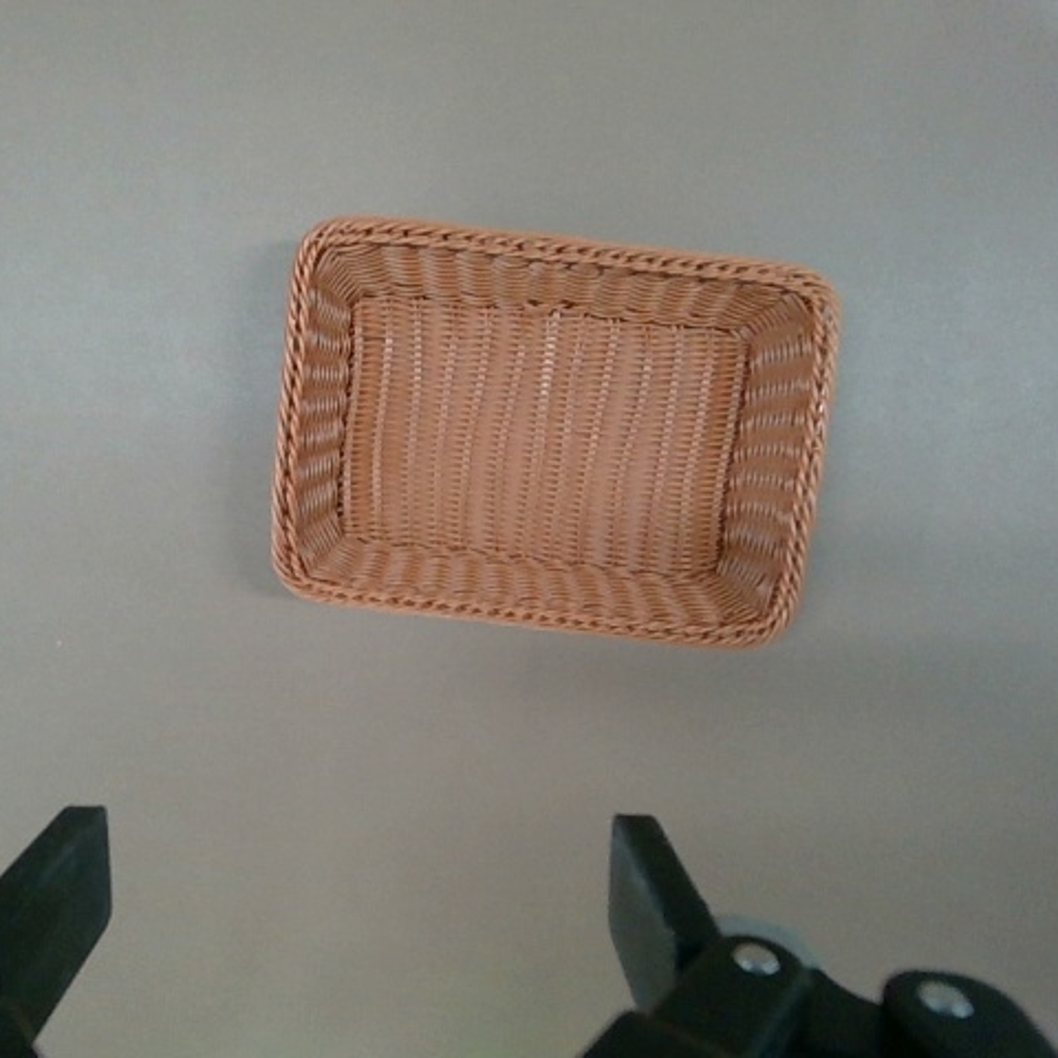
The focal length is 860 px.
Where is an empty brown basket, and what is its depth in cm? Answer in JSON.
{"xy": [549, 428], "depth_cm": 60.3}
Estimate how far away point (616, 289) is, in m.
0.56
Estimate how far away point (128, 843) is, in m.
0.66
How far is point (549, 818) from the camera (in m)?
0.65
